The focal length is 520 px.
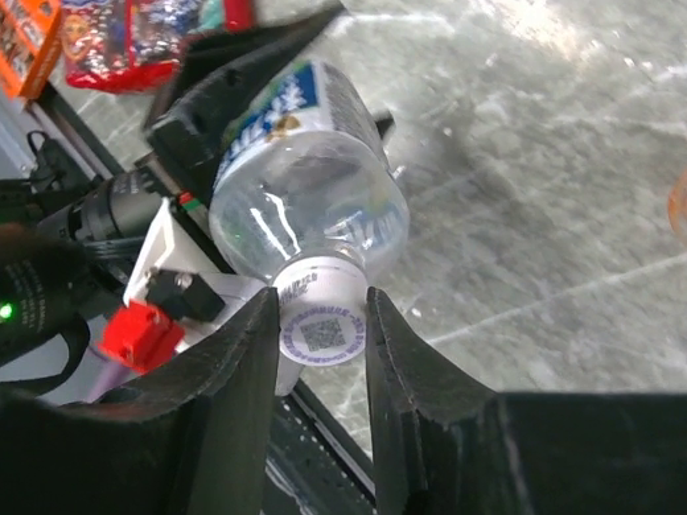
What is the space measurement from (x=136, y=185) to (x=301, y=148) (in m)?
0.096

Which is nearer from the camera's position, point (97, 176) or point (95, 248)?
point (95, 248)

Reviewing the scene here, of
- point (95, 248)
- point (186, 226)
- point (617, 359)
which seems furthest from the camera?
point (617, 359)

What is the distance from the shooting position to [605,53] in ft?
1.054

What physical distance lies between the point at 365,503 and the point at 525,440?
494 mm

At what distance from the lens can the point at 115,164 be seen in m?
0.554

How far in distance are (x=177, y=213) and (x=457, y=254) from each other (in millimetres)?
242

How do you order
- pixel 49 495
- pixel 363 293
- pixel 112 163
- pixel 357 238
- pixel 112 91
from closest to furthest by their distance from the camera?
pixel 49 495 < pixel 363 293 < pixel 357 238 < pixel 112 91 < pixel 112 163

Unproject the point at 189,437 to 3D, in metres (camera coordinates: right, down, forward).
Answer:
(-0.018, 0.021, 0.061)

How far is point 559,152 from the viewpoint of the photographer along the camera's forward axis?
13.61 inches

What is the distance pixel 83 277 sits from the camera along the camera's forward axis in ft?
0.768

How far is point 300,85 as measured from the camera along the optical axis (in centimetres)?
21.4

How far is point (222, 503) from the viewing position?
77 millimetres

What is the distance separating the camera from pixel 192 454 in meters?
0.062

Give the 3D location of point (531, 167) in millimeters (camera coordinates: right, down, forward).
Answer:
(130, -63, 356)

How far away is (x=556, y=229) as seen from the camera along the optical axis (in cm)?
35.6

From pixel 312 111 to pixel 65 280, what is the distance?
0.127 m

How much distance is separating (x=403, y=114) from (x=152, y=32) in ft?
0.740

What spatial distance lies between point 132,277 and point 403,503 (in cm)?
15.1

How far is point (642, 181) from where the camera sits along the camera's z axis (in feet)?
1.070

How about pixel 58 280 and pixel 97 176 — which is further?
pixel 97 176

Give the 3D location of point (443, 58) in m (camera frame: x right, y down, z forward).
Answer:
(0.072, -0.144, 0.369)

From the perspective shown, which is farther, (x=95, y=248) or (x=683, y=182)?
(x=683, y=182)
